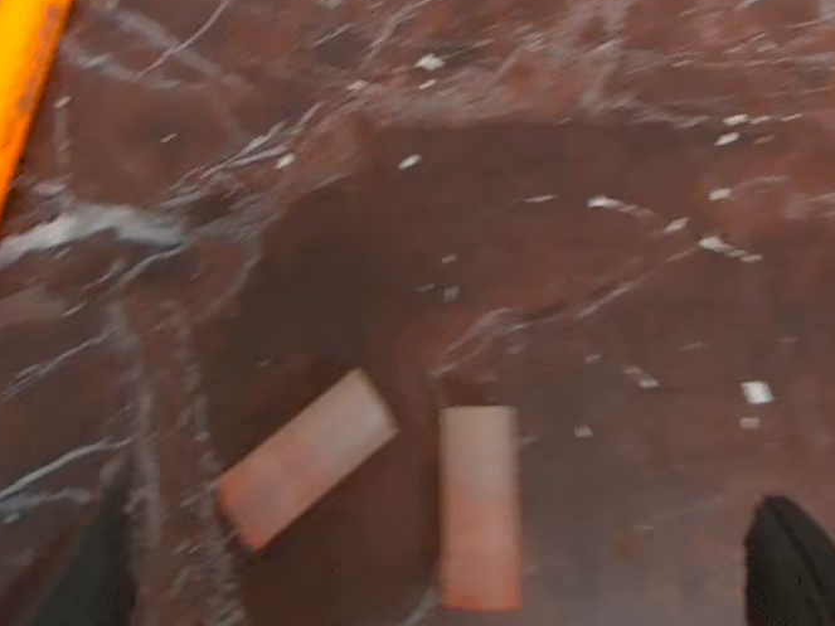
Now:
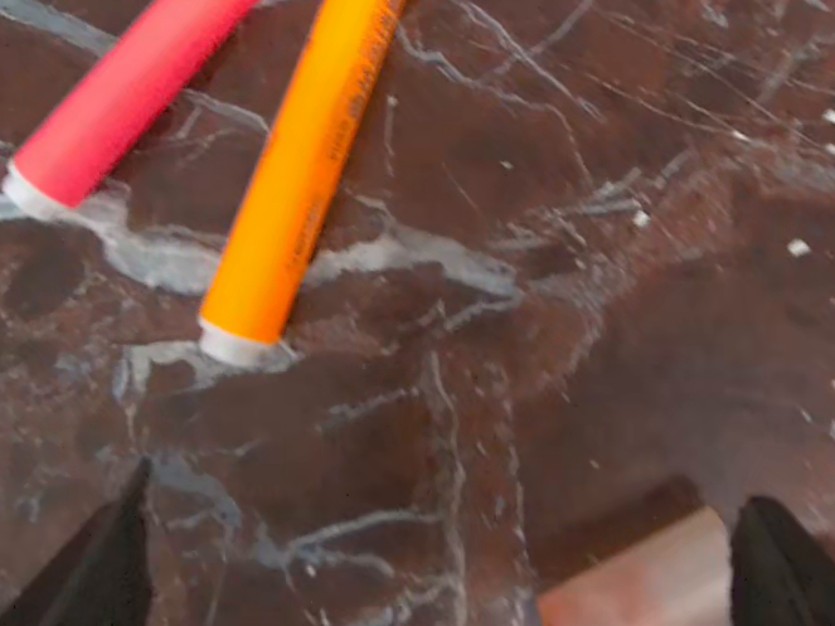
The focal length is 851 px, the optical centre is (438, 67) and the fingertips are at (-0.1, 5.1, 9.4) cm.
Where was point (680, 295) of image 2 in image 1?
[320, 214]
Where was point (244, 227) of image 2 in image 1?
out of view
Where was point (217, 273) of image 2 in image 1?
out of view
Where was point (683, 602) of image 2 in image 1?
[331, 453]
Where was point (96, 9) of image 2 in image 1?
out of view
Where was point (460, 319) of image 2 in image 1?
[136, 271]
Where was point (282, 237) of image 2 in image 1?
out of view
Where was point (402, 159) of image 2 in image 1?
[75, 148]
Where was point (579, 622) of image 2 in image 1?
[251, 494]
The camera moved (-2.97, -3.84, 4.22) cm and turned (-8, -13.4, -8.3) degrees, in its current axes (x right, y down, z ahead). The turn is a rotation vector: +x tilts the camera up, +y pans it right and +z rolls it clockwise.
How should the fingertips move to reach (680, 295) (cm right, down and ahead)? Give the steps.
In image 1: (320, 214)
Lens distortion: small
Corrected for the turn = (320, 214) rotated by (8, 13.4, 8.3) degrees = (509, 89)
Parallax in y = 89 - 295 = -206 px
Pixels from centre = 89 - 67 = 22 px
Depth = (focal length · move down - pixels from centre · move ahead) / parallax = (851 · (-3.84) - 22 · 4.22) / (-206) = (-3267.84 - 92.84) / (-206) = -3360.68 / (-206) = 16.3 cm
Right of the camera ≈ 4.6 cm
Down from the camera ≈ 4.1 cm
Offset = (right, down, depth) - fingertips = (4.6, 4.1, 16.3) - (-0.1, 5.1, 9.4) = (4.7, -1.0, 6.9) cm
If I closed now, would that point be between the fingertips? no
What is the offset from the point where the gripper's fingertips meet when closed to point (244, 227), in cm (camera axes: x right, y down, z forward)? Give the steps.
In image 1: out of view, so can't triangulate
Depth by eye ≈ 16.3 cm
Right of the camera ≈ -3.7 cm
Down from the camera ≈ 2.9 cm
Offset = (right, down, depth) - fingertips = (-3.7, 2.9, 16.3) - (-0.1, 5.1, 9.4) = (-3.6, -2.2, 6.9) cm
If I closed now, would that point be between the fingertips? no
